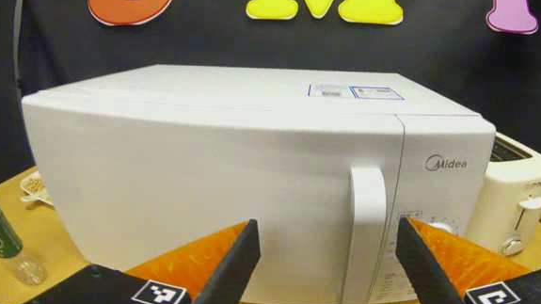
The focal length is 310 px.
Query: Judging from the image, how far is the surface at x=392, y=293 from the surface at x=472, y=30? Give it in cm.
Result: ~63.4 cm
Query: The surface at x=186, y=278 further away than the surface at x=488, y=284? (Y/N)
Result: Y
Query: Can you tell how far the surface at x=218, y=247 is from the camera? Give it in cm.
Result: ~13.3 cm
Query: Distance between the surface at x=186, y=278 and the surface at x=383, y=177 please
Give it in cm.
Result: ~14.2 cm
